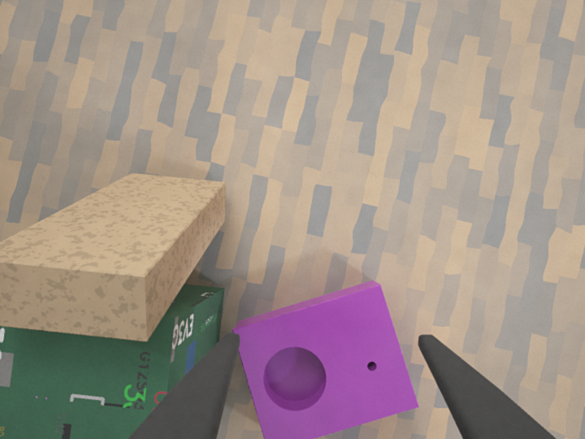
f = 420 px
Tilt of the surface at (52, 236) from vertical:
22°
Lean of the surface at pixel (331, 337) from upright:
90°
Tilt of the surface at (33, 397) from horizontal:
0°
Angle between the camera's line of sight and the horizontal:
87°
